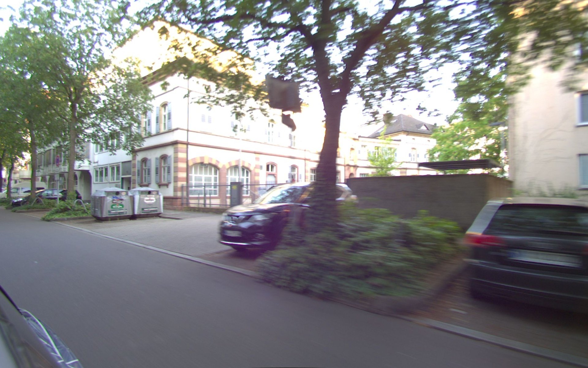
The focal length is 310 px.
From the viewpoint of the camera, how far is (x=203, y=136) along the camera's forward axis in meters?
21.6

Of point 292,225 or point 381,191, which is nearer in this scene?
point 292,225

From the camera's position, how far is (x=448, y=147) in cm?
2866

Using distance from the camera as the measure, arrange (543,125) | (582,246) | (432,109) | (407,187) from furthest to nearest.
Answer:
(543,125)
(407,187)
(432,109)
(582,246)

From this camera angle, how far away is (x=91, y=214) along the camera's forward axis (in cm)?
1510

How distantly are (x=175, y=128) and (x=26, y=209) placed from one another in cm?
1253

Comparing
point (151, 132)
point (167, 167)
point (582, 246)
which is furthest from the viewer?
point (151, 132)

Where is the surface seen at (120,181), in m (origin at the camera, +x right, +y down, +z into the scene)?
(-14.61, -0.15, 26.40)

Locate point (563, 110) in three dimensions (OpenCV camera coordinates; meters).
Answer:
(12.63, -3.25, 14.09)

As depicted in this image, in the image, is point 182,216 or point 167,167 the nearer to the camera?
point 182,216

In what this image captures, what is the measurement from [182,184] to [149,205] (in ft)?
14.1

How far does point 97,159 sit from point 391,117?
29669mm

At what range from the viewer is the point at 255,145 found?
83.1 feet

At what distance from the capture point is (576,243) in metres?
3.24

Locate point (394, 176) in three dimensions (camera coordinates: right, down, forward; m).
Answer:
(3.69, -0.23, 10.73)

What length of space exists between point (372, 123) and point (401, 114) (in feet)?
149

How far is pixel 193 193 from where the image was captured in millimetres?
21607

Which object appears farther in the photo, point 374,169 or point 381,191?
point 374,169

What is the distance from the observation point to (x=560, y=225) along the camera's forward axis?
11.9 feet

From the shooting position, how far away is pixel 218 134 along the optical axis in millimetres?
22598

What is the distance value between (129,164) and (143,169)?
8.89 ft

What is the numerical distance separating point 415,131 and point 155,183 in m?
35.7

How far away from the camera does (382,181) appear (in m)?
11.0
